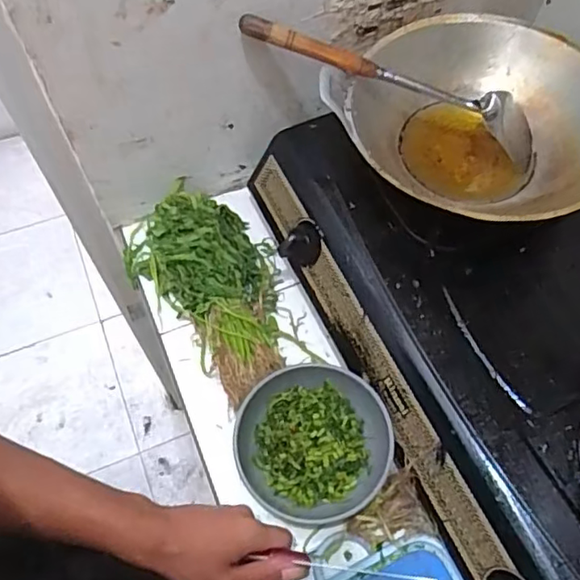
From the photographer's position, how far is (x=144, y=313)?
3.371 ft

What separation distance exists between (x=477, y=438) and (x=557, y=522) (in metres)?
0.10

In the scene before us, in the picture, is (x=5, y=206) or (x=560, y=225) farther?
(x=5, y=206)

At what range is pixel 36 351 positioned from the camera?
1538 millimetres

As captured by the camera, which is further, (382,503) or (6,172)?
(6,172)

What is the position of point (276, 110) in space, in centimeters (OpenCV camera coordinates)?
(-1.6, -22.0, 71.8)

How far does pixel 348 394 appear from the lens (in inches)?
25.33

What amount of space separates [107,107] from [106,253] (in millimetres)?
360

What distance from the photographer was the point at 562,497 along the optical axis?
508 mm

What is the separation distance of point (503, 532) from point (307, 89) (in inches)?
20.90

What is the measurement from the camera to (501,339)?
58.0 cm

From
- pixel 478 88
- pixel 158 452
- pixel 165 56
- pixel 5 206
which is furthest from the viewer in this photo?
pixel 5 206

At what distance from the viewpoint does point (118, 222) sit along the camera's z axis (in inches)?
30.42

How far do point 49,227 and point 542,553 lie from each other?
60.88 inches

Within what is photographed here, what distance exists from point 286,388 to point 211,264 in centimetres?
17.0

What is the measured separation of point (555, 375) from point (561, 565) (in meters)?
0.17

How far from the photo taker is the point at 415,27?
26.06 inches

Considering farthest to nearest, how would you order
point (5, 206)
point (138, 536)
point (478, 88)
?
point (5, 206), point (478, 88), point (138, 536)

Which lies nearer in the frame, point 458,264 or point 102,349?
point 458,264

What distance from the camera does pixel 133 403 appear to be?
1.48m

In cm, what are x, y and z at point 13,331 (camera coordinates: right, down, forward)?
(-72.2, 10.8, 155.8)

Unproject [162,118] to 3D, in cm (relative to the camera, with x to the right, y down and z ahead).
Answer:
(-14.3, -19.2, 66.5)

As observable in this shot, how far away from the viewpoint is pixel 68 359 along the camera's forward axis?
5.027ft
